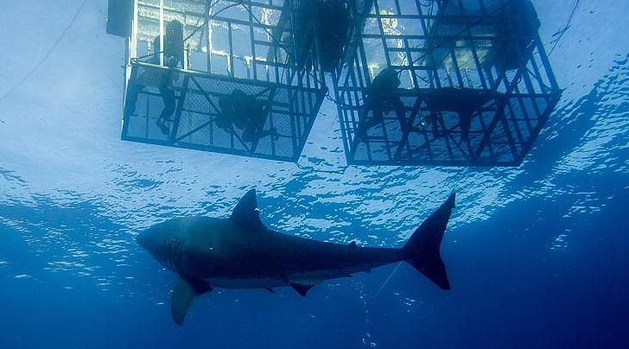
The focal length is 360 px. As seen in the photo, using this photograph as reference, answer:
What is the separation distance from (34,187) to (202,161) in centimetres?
1031

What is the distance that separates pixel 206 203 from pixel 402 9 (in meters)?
14.9

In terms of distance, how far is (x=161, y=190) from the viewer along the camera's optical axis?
19465 mm

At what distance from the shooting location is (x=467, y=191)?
73.7 feet

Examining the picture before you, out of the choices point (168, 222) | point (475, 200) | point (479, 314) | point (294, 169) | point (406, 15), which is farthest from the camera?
point (479, 314)

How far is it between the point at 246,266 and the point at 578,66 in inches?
562

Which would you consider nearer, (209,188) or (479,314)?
(209,188)

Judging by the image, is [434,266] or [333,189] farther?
[333,189]

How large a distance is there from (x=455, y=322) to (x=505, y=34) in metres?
68.8

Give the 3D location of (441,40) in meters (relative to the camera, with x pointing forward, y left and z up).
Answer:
(9.43, -3.32, 3.50)

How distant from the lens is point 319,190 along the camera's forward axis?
2071 centimetres

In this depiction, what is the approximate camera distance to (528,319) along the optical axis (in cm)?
6445

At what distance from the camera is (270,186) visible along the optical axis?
65.0 feet

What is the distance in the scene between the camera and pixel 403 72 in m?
11.7

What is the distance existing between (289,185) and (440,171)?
8.16m

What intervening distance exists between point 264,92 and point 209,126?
2.11 m

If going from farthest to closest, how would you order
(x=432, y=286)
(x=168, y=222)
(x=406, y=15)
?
(x=432, y=286) → (x=406, y=15) → (x=168, y=222)

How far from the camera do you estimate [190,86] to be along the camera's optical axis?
27.5 feet

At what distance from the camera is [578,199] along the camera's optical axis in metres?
25.8

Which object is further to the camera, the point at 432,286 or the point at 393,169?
the point at 432,286

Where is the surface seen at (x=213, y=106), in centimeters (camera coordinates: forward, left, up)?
(859, 240, 162)

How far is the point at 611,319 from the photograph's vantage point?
6320 centimetres

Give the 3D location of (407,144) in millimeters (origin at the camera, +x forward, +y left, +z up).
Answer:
(10254, -2620, 841)
